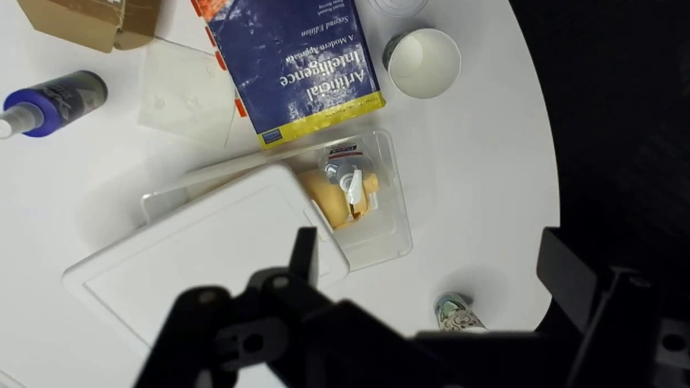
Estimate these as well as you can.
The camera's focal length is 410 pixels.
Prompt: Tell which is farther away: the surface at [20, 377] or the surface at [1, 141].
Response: the surface at [20, 377]

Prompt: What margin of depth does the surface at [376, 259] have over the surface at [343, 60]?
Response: 8.8 centimeters

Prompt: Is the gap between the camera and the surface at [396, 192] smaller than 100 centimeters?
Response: yep

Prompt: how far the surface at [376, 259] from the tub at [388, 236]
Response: 4.6 centimeters

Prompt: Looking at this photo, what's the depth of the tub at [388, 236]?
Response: 66.0 centimeters

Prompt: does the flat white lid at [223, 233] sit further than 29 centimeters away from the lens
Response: yep

